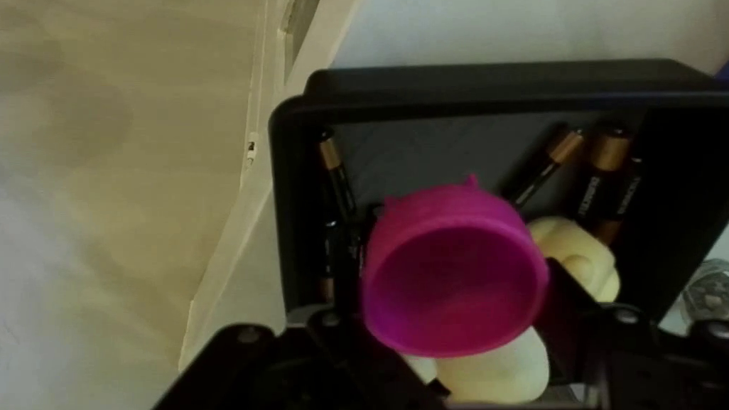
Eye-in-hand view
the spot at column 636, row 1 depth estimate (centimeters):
19.2
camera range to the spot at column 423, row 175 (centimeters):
22.8
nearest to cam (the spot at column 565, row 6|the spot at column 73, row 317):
spot at column 565, row 6
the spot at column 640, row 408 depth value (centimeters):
8.6
